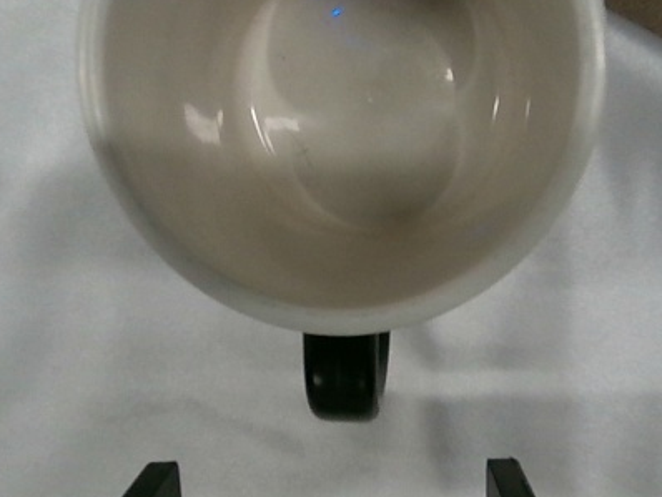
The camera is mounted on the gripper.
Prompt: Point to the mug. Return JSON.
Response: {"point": [338, 75]}

